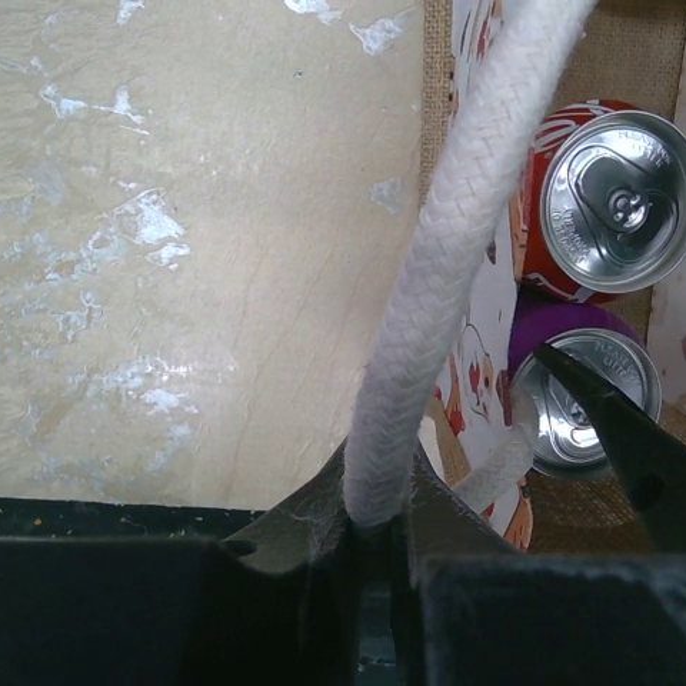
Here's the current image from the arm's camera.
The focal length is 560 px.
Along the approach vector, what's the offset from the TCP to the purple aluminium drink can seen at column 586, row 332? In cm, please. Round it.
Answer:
5 cm
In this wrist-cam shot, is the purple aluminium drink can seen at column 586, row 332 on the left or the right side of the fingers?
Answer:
right
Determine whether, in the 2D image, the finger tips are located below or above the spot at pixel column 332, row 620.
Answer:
above
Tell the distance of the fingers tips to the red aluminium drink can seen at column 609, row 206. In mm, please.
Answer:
98 mm
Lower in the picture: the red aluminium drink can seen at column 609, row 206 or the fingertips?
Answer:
the fingertips
